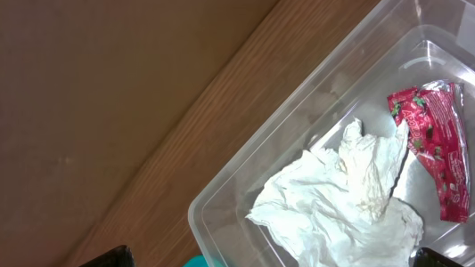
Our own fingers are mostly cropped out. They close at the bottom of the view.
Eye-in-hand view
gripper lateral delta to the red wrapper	Right 150mm
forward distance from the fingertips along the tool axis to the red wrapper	204mm
